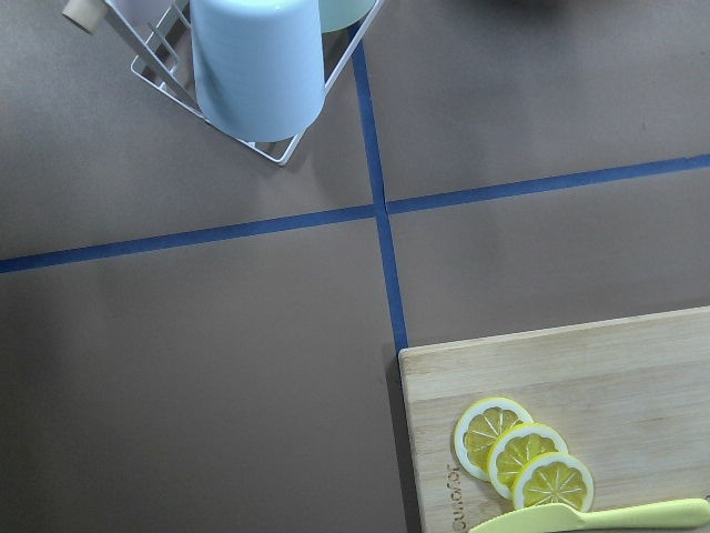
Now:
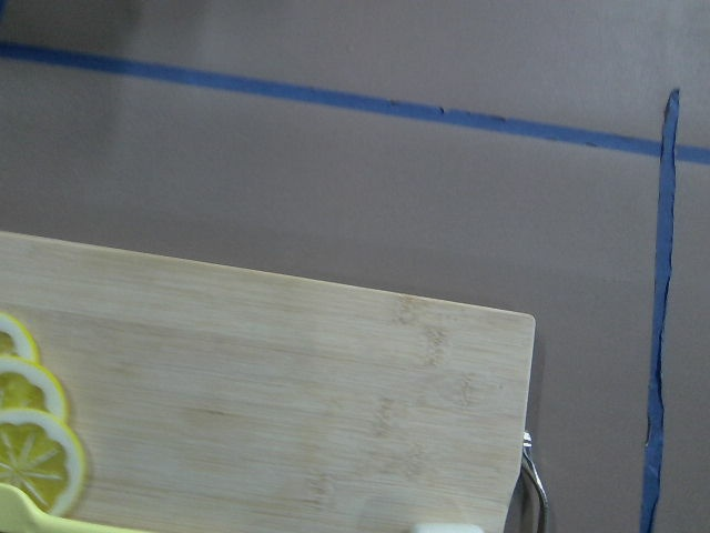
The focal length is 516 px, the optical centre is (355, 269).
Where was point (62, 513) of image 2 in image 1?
[588, 509]
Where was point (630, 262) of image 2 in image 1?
out of view
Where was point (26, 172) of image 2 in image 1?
[453, 294]
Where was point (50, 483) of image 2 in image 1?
[575, 494]
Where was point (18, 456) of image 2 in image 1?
[552, 484]
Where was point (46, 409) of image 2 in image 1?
[556, 449]
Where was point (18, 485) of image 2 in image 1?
[558, 501]
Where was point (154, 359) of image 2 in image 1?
[606, 396]
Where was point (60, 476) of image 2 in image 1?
[580, 488]
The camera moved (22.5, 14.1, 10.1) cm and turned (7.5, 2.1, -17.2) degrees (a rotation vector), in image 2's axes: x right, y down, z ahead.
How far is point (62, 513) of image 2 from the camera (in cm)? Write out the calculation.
Same point in image 1: (588, 509)
Lens distortion: small
With the camera's turn undone = (588, 509) rotated by (-7.5, -2.1, 17.2) degrees = (487, 654)
Parallax in x = 487 - 62 = 425 px
Pixels from centre = 487 - 355 = 132 px
Depth = (focal length · move right - pixels from centre · move ahead) / parallax = (516 · 22.5 - 132 · 10.1) / 425 = (11610 - 1333.2) / 425 = 10276.8 / 425 = 24.2 cm
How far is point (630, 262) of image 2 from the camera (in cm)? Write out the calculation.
Same point in image 1: out of view, so can't triangulate
Estimated depth ≈ 29.3 cm
